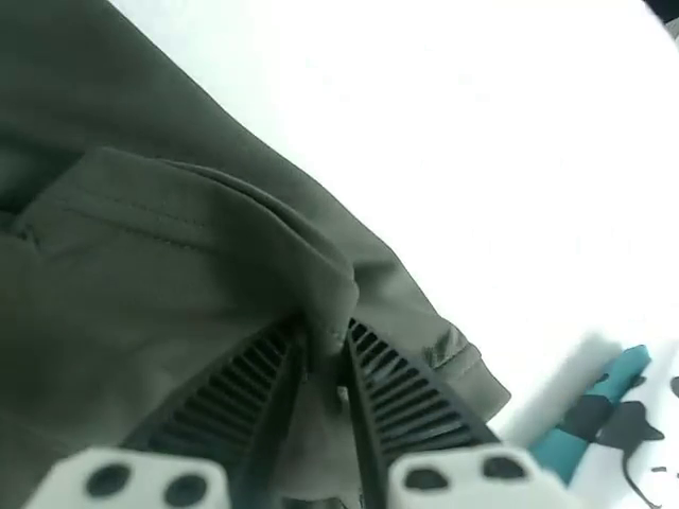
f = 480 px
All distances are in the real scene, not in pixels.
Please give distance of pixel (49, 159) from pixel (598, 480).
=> 21.0 centimeters
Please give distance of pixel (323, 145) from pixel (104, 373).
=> 10.9 centimeters
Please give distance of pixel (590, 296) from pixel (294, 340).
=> 16.2 centimeters
